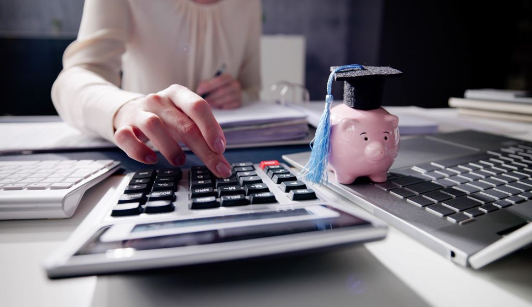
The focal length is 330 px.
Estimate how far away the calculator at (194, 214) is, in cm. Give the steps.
Edge pixels: (45, 263), (388, 226)
True size ~ 23.9 cm
Apparent size = sqrt((388 - 45)**2 + (263 - 226)**2) = 345 px
Distance = focal length * true size / apparent size = 330 * 23.9 / 345 = 22.9 cm
